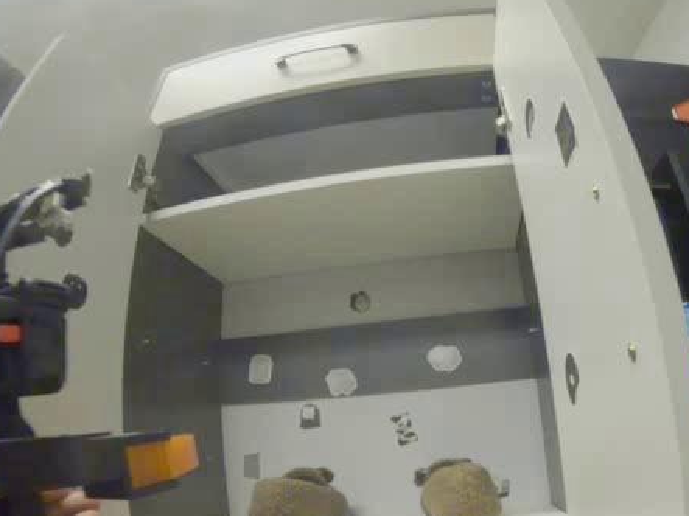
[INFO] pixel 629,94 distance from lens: 96.8 centimetres
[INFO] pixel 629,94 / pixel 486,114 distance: 52.8 centimetres
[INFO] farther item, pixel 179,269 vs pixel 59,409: pixel 179,269
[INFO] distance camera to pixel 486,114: 71.7 centimetres
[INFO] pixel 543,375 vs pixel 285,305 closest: pixel 543,375
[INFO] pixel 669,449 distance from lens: 16.0 centimetres
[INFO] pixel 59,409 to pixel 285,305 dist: 45.6 centimetres
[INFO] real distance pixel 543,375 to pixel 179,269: 55.5 centimetres
